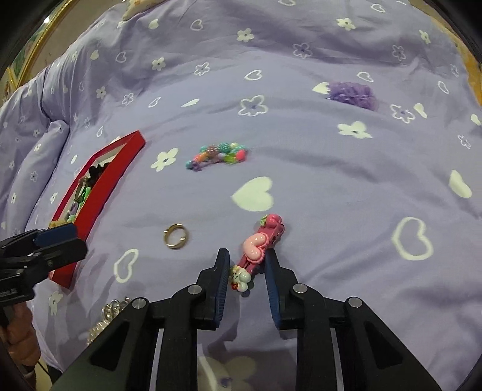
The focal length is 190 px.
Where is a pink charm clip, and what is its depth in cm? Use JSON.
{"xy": [270, 231], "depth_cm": 12.4}
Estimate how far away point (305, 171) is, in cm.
16.0
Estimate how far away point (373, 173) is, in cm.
13.9
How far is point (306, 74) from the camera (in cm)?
27.6
